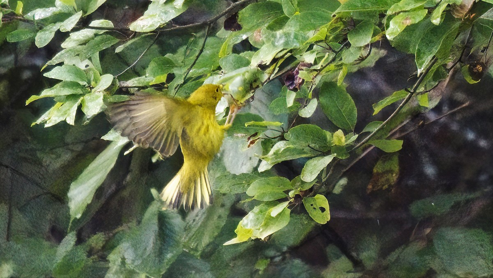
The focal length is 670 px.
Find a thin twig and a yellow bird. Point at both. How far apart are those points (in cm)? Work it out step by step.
Thin twig: at (402, 135), depth ≈ 57.5 cm
Yellow bird: at (173, 130), depth ≈ 56.7 cm
Gap in the image plane ≈ 19.5 cm
Depth gap = 57.5 - 56.7 = 0.8 cm
Distance = √(gap in the image plane² + depth gap²) = √(19.5² + 0.8²) = 19.5 cm
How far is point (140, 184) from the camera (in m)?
0.664
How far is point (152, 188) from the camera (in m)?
0.662
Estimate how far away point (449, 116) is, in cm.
56.2
